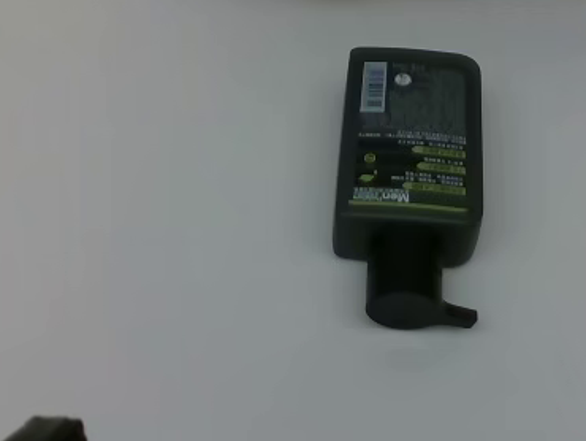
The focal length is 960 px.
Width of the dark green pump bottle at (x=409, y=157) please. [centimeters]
6.3 cm.

